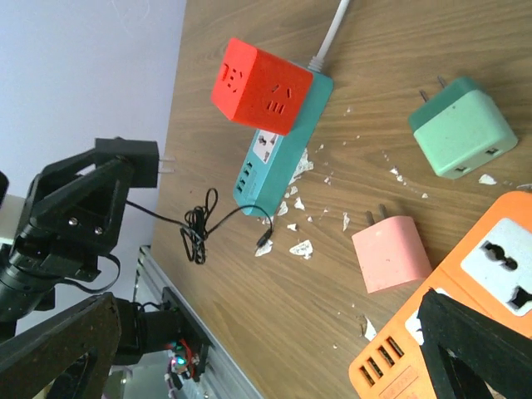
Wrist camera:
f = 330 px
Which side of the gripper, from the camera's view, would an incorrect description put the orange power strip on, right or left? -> left
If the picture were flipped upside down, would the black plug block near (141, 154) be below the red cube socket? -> no
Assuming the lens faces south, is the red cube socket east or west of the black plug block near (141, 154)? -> west
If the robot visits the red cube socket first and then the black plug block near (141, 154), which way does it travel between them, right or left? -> left
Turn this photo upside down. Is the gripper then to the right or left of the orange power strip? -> right
